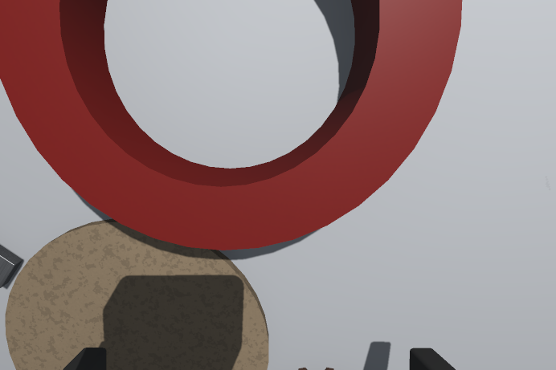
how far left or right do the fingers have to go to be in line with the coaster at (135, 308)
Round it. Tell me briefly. Approximately 4 cm left.
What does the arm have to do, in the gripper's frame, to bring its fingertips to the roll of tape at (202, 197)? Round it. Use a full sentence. The move is 2 cm left, 5 cm up and 1 cm back.
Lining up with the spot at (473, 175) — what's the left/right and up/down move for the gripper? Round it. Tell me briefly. Adjust 7 cm right and 6 cm up.
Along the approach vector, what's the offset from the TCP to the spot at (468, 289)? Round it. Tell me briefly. 2 cm forward.
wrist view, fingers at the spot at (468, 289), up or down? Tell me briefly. Needs to go up.
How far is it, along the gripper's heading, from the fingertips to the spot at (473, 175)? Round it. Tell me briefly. 1 cm more.
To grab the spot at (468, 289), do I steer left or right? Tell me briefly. Right for the spot at (468, 289).
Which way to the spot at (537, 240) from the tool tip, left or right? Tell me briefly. Should be right.
